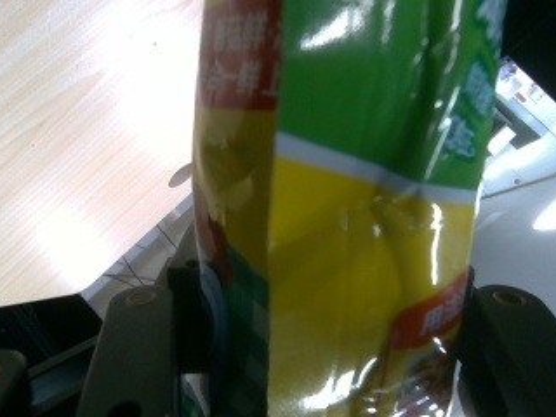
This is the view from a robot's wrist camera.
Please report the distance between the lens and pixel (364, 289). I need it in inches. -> 2.5 inches.
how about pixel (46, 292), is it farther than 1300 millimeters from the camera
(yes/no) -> No.
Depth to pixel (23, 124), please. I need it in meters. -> 0.268 meters.
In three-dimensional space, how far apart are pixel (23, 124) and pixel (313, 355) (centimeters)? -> 29.3 centimeters.
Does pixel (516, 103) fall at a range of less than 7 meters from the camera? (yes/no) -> Yes.
